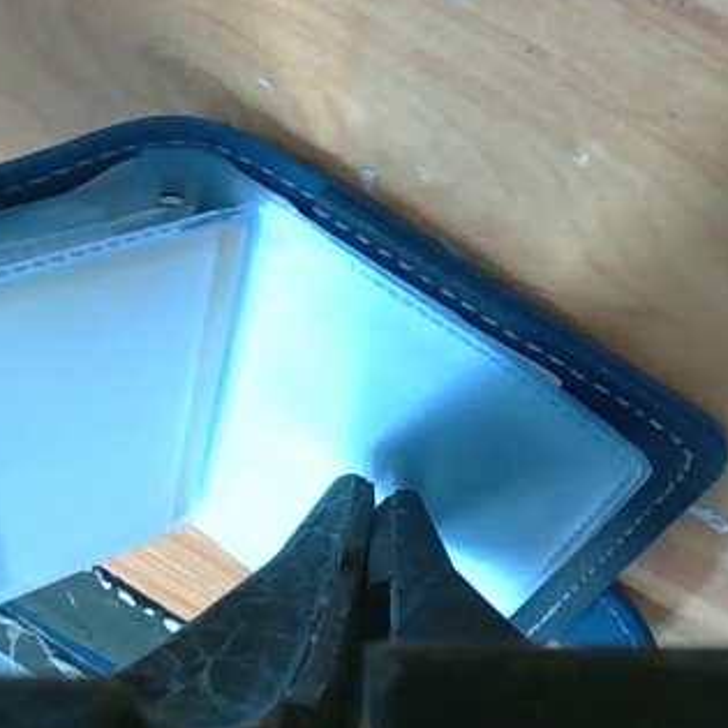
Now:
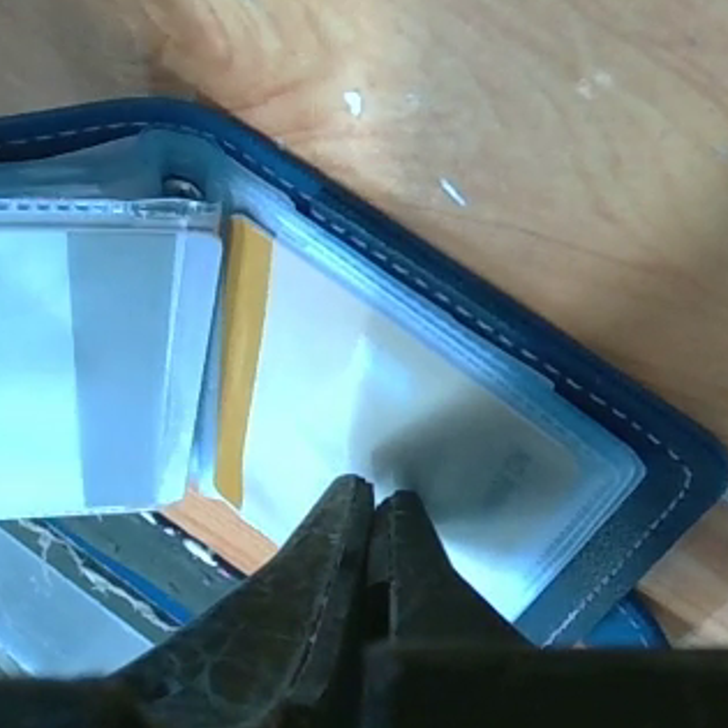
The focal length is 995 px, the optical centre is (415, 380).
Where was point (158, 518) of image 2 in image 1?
[134, 596]
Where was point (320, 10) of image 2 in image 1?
[339, 97]
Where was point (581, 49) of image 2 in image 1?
[577, 124]
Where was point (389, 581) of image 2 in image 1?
on the gripper
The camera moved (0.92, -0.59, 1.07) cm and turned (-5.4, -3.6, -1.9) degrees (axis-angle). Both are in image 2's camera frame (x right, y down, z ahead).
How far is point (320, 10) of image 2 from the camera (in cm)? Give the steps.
In image 1: (339, 97)
Lens distortion: small
With the camera's turn undone = (339, 97) rotated by (5.4, 3.6, 1.9) degrees = (412, -8)
Disparity in x = 412 - 320 = 92 px
Pixels from centre = 412 - 415 = -3 px
Depth = (focal length · move right - pixels from centre · move ahead) / disparity = (995 · 0.92 - (-3) · 1.07) / 92 = (915.4 - (-3.21)) / 92 = 918.61 / 92 = 10.0 cm
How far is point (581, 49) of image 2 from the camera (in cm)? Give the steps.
In image 1: (577, 124)
Lens distortion: small
With the camera's turn undone = (577, 124) rotated by (5.4, 3.6, 1.9) degrees = (658, 24)
Disparity in x = 658 - 581 = 77 px
Pixels from centre = 658 - 415 = 243 px
Depth = (focal length · move right - pixels from centre · move ahead) / disparity = (995 · 0.92 - 243 · 1.07) / 77 = (915.4 - 260.01) / 77 = 655.39 / 77 = 8.5 cm
